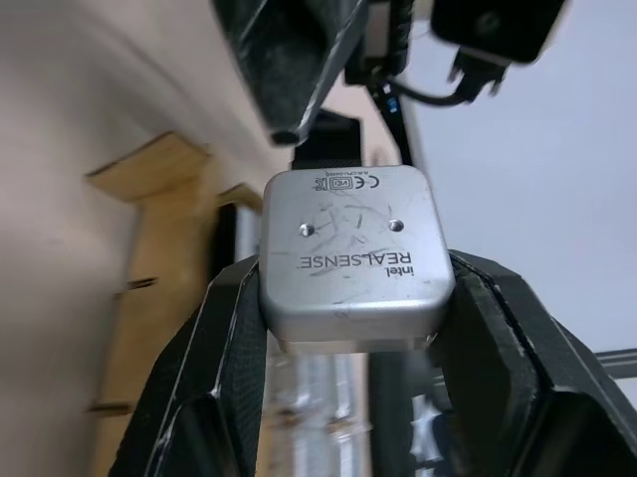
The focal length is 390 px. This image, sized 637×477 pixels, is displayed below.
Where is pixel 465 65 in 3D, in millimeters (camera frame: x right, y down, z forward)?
(62, -71, 160)

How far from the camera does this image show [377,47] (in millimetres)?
137

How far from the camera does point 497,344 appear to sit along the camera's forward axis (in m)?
0.062

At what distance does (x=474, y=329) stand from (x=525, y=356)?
0.011 m

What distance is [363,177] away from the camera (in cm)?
10.0

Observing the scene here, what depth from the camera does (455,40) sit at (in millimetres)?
147

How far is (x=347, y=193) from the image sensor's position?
9.7cm

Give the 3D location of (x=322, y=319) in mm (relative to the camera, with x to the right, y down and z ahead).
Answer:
(2, 17, 81)

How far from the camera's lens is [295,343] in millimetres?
89

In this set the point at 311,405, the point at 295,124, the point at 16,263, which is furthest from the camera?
the point at 311,405

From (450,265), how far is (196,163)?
0.111 metres

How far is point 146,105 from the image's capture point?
200mm

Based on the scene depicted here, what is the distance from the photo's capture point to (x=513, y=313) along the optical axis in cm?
6.7

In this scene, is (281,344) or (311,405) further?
(311,405)

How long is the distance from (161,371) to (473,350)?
5.4 cm

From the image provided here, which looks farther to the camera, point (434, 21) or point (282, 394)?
point (282, 394)

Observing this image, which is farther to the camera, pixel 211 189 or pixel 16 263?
pixel 211 189

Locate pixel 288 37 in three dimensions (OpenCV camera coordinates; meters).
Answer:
(-0.005, -0.035, 0.068)

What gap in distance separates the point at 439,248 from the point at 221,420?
0.056m

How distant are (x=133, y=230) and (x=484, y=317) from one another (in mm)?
153

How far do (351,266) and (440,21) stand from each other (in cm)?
11.3

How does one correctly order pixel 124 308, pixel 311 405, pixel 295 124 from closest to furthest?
1. pixel 295 124
2. pixel 124 308
3. pixel 311 405

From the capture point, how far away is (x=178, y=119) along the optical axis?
0.219m
